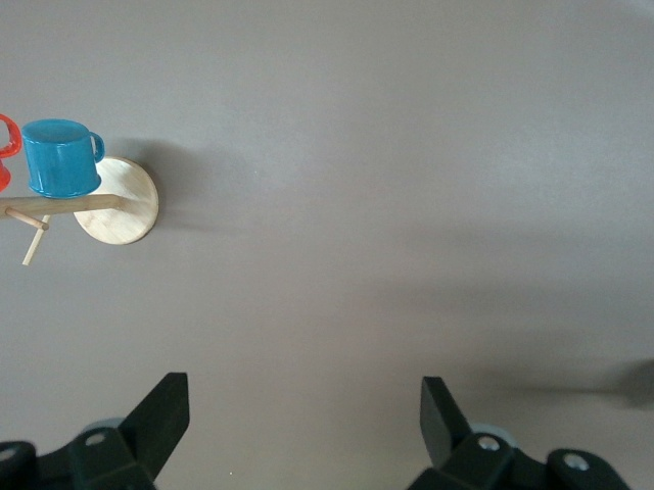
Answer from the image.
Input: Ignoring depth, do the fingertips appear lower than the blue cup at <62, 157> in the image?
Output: Yes
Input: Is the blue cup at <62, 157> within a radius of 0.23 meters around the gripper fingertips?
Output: No
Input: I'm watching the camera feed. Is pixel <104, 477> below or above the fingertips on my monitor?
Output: Below
